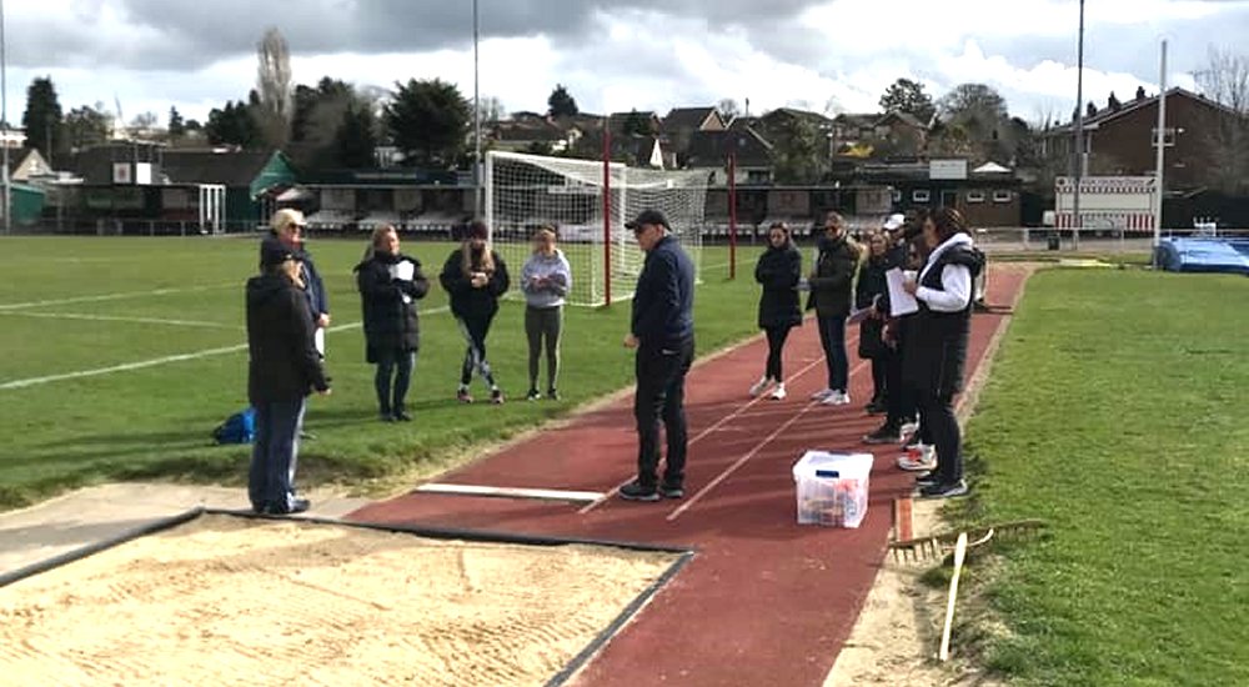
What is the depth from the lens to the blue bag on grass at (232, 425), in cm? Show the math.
Edge pixels: (211, 433), (255, 432)
Real span across the line of sight ≈ 35.6 cm
Apparent span = √((255 − 211)² + (433 − 432)²) = 44 px
Focal length ≈ 1210 px
Depth = focal length × real span / apparent span = 1210 × 35.6 / 44 = 979.0 cm
